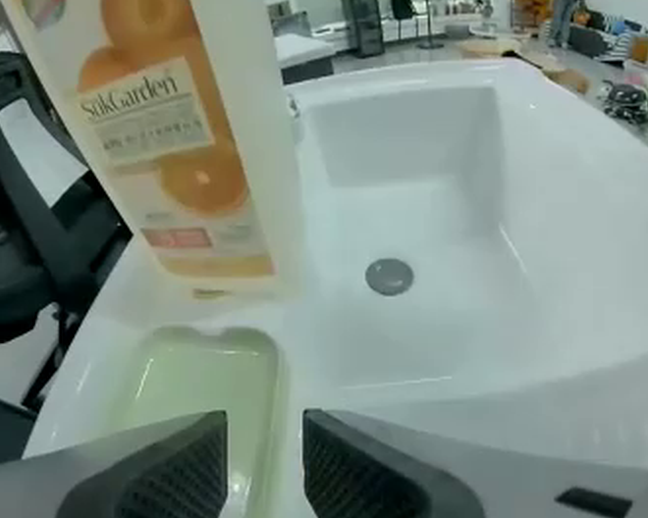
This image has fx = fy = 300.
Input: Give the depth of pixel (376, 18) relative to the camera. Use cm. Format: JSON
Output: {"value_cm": 364.0}
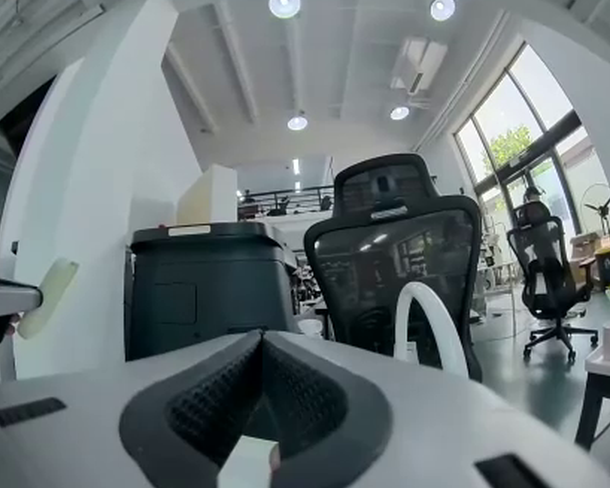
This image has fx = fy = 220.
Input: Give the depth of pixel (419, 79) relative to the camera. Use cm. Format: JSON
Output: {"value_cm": 404.9}
